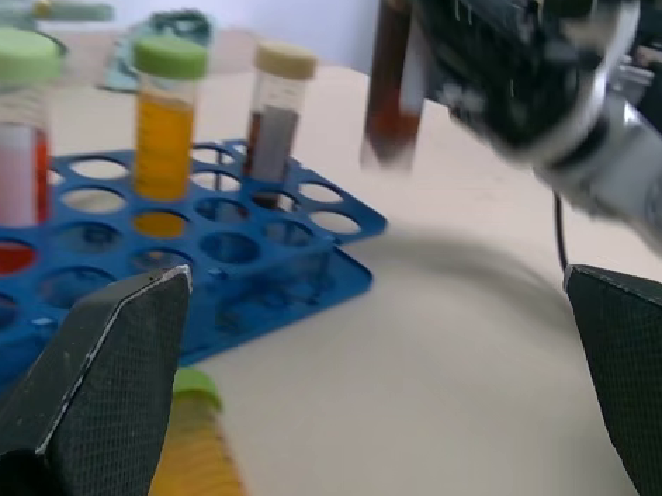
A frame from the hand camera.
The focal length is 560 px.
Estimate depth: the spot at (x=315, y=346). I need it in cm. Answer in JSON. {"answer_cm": 27}
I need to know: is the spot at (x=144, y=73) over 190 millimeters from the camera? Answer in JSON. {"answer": true}
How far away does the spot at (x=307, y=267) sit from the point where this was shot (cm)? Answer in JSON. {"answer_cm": 31}
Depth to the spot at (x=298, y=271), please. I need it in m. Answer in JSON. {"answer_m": 0.30}
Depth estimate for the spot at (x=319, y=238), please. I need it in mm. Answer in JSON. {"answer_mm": 279}
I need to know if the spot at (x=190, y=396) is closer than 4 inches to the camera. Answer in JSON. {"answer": false}
